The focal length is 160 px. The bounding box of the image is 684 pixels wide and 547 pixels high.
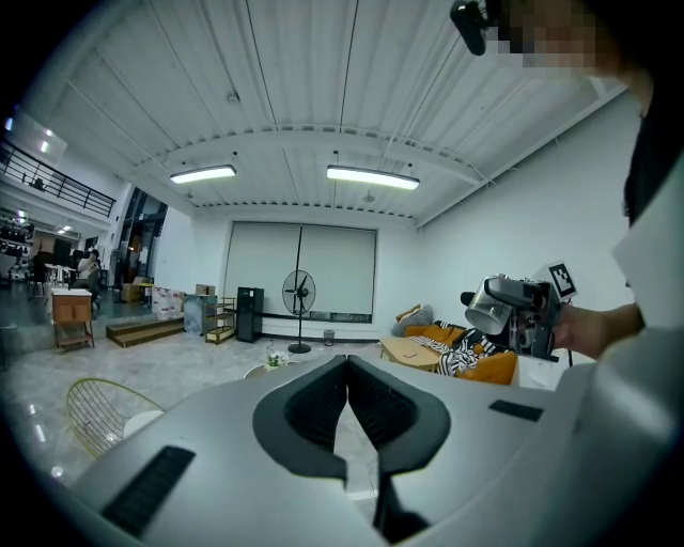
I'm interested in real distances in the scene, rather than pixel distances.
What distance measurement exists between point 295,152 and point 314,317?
124.41 inches

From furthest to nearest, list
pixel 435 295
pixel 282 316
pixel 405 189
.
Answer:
1. pixel 282 316
2. pixel 435 295
3. pixel 405 189

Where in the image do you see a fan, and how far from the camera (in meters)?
(298, 308), 2.980 meters

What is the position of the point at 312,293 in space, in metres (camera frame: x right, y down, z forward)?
(-0.560, 0.283, 2.666)

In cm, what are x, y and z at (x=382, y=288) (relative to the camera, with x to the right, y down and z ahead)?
(81.0, 28.4, 357.7)

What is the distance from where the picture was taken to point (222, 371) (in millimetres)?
1606

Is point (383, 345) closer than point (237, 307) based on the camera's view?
Yes

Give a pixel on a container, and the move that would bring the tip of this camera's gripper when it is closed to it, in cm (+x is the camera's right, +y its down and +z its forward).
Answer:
[487, 312], offset (20.1, 0.0, 8.1)

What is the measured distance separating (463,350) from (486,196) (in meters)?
2.320

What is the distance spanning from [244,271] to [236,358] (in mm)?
2075

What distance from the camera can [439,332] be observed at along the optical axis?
2456 millimetres

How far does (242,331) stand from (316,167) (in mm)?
3204

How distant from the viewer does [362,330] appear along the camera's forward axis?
135.44 inches

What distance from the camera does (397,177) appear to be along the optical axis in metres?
1.777

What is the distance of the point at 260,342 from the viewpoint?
2.869 metres

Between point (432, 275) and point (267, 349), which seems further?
point (432, 275)

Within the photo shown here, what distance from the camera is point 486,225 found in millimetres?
1942

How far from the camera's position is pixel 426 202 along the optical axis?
9.395 ft

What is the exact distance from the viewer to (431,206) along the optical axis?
2.996 m
